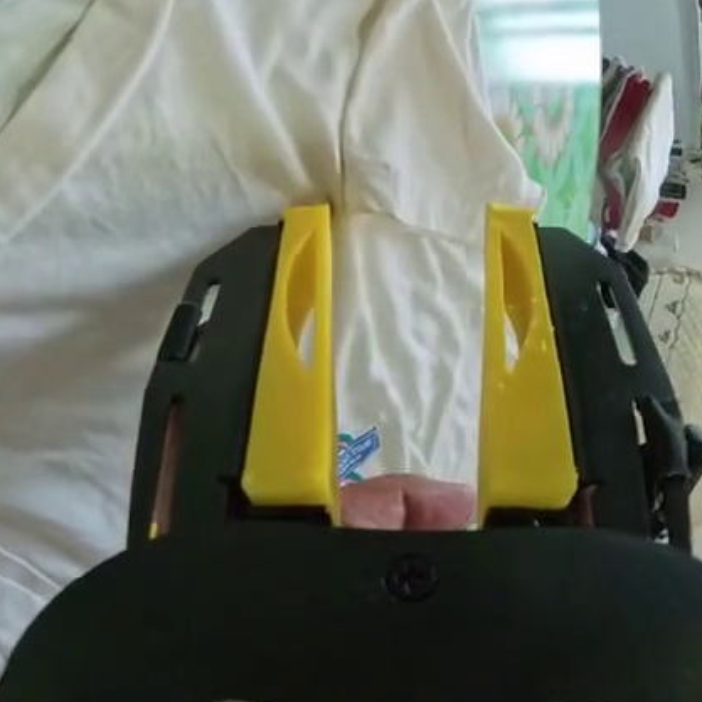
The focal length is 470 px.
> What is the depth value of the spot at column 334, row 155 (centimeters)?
I'd say 16.9 cm.
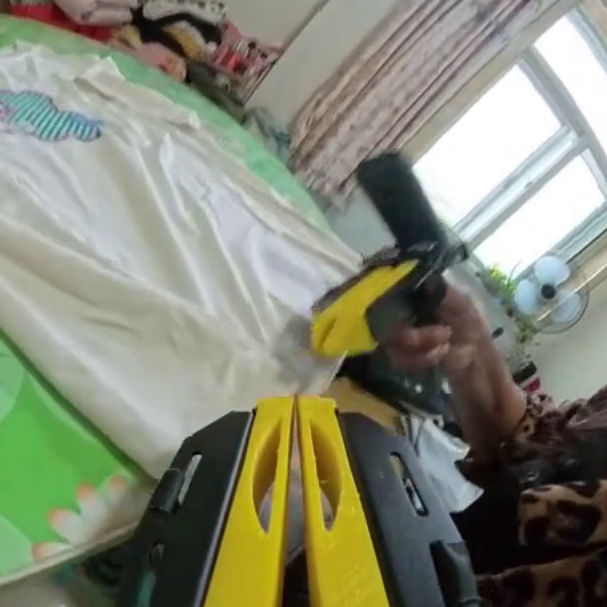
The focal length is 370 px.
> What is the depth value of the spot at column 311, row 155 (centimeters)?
I'd say 185.7 cm.
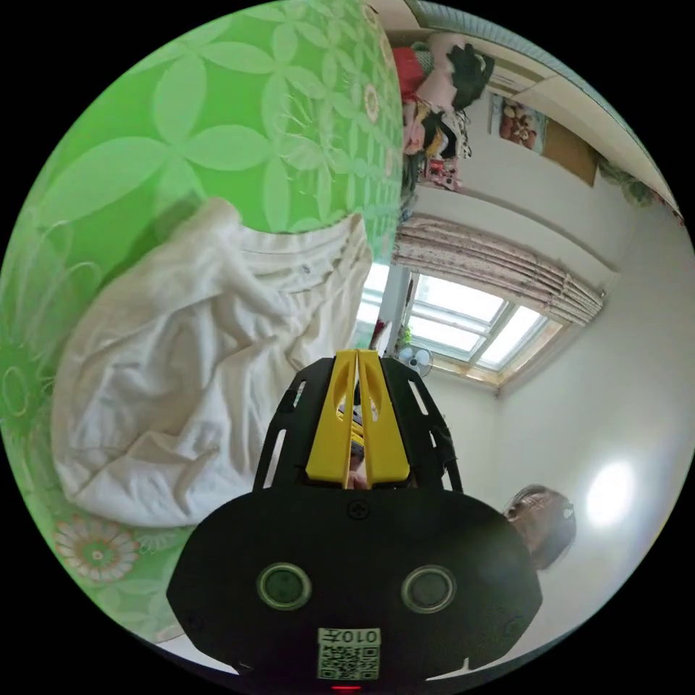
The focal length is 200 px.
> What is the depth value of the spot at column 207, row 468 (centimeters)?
I'd say 11.4 cm.
